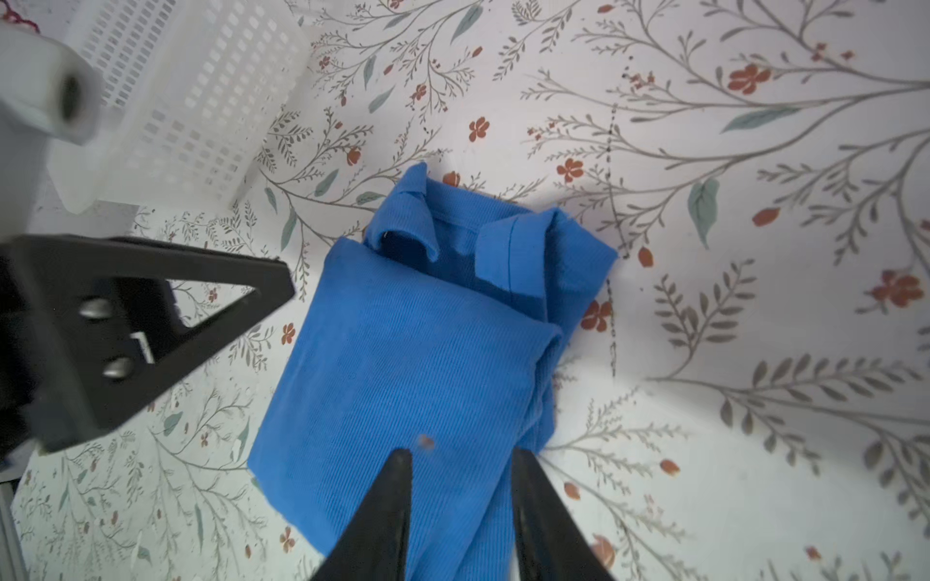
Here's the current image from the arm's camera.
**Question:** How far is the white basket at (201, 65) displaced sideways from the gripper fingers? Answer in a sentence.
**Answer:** The lateral offset of the white basket from the gripper fingertips is 0.21 m to the left.

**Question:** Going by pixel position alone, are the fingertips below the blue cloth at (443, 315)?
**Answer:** Yes.

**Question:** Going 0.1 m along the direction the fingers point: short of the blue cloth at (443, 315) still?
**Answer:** No

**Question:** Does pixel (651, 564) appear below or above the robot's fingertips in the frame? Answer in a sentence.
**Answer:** Pixel (651, 564) appears below the robot's fingertips in the frame.

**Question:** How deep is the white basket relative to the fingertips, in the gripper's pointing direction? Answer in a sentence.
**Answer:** Ignoring sideways offset, the white basket is ahead of the fingertips along the gripper's axis by 0.25 m.

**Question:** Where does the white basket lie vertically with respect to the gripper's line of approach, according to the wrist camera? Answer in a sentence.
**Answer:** In the gripper's frame, the white basket sits relative to its pointing line, up or down, at 0.12 m up.

